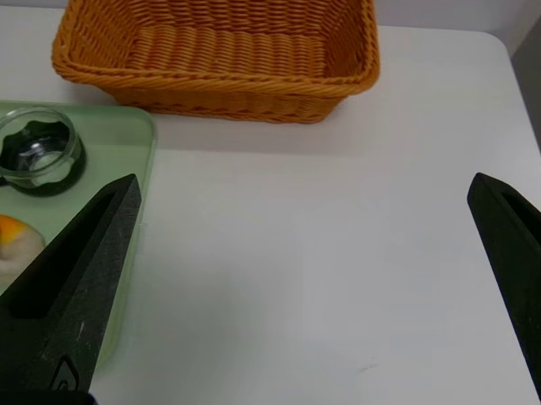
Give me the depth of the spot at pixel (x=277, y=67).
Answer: 0.468 meters
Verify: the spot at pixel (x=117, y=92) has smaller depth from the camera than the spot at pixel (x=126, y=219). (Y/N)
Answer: N
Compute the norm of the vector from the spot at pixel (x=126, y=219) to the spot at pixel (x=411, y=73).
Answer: 0.467 meters
